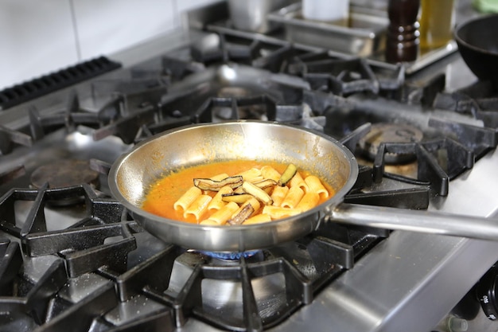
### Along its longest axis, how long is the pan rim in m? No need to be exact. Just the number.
0.3

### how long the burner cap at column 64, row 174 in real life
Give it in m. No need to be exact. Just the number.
0.1

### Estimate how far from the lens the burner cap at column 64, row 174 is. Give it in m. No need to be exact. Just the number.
1.4

